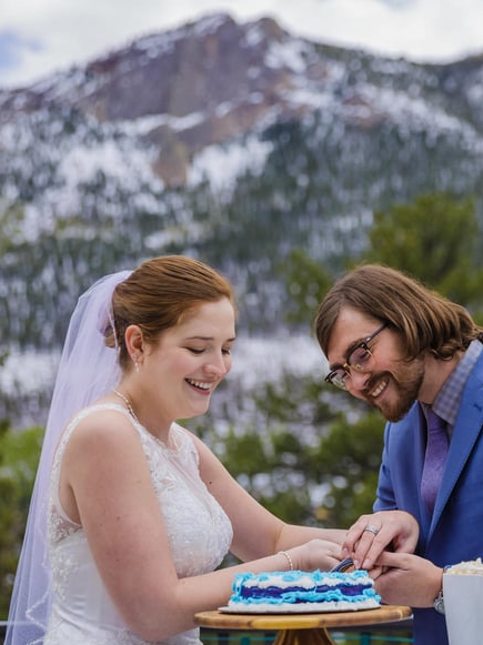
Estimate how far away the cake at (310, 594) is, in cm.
162.2
